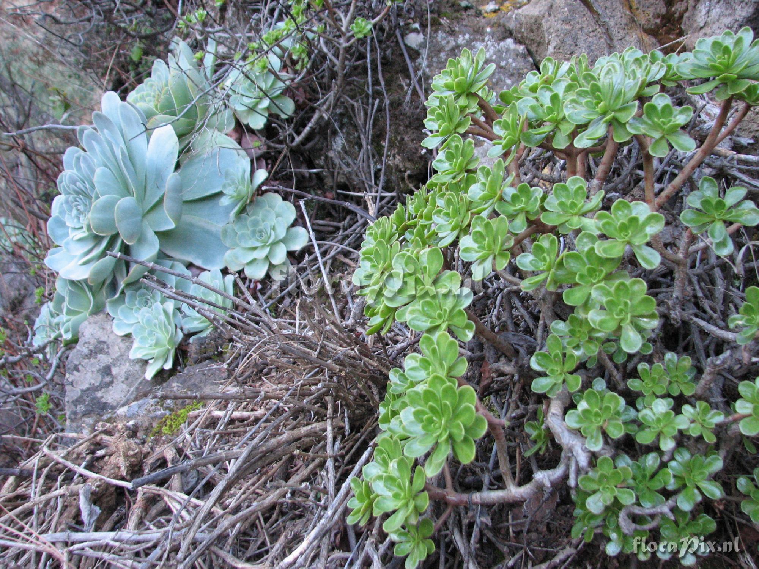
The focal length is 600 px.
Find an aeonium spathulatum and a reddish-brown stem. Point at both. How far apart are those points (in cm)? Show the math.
Aeonium spathulatum: pixel (441, 422), depth ≈ 54.3 cm
Reddish-brown stem: pixel (697, 155), depth ≈ 59.4 cm
Offset in the image plane ≈ 36.1 cm
Depth offset = 59.4 - 54.3 = 5.1 cm
Distance = √(offset in the image plane² + depth offset²) = √(36.1² + 5.1²) = 36.5 cm
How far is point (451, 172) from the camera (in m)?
0.684
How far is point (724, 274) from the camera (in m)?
0.669
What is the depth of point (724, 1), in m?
0.821
